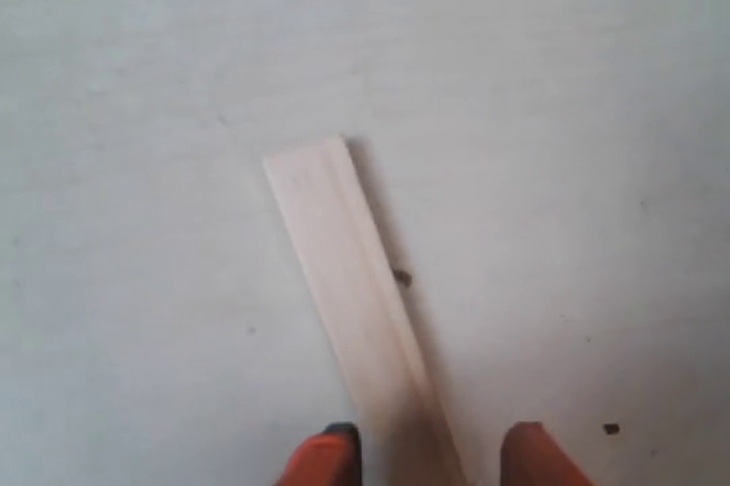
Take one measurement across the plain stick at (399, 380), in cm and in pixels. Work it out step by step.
Actual size ~ 1.8 cm
Edges: (351, 398), (427, 370)
Size in pixels = sqrt((427 - 351)**2 + (398 - 370)**2) = 81 px
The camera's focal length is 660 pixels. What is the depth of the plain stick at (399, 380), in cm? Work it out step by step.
Depth = focal length * actual size / size in pixels = 660 * 1.8 / 81 = 14.7 cm
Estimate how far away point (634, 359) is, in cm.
16.7
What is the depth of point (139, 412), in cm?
13.9
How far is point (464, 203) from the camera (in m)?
0.157
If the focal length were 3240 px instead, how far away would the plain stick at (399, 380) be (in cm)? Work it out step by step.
Depth = focal length * actual size / size in pixels = 3240 * 1.8 / 81 = 72.0 cm
